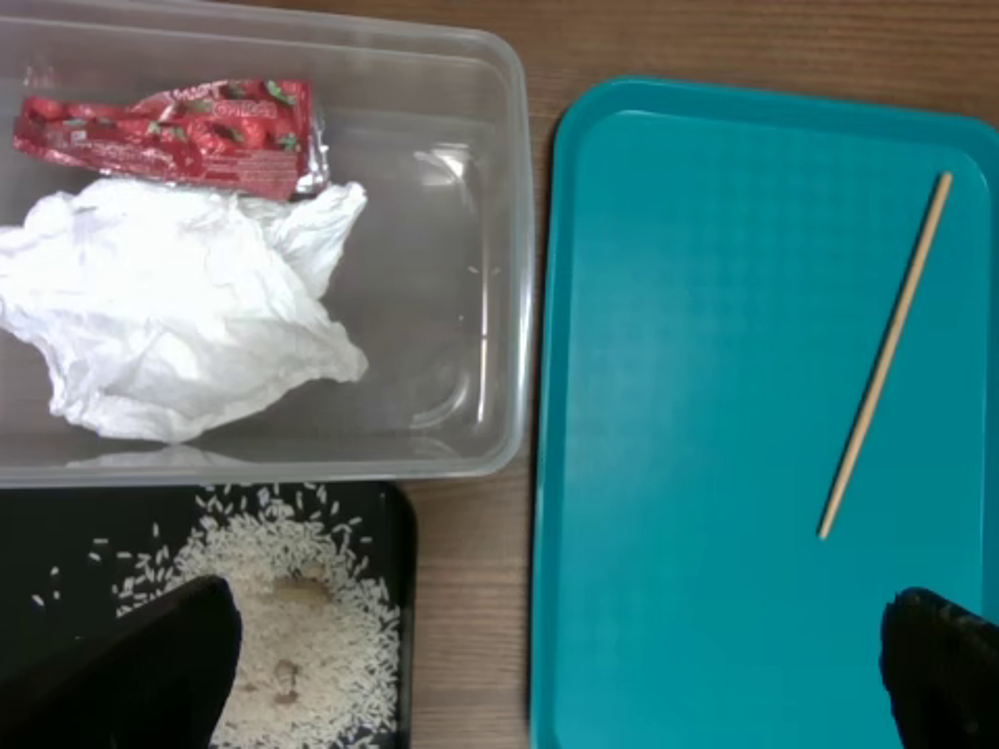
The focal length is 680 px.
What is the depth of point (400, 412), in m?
0.371
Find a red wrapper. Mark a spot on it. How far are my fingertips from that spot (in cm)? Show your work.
Where the fingertips would meet: pixel (556, 615), depth: about 9.5 cm
Red wrapper: pixel (221, 134), depth: about 32.0 cm
Forward = object depth - fingertip depth = 32.0 - 9.5 = 22.5 cm
Right of the fingertips: about -16.2 cm
Down from the fingertips: about -14.9 cm
Total distance = sqrt(forward^2 + right^2 + down^2) = sqrt(22.5^2 + (-16.2)^2 + (-14.9)^2) = 31.5 cm
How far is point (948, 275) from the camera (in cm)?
42.9
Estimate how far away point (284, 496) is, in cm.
35.8
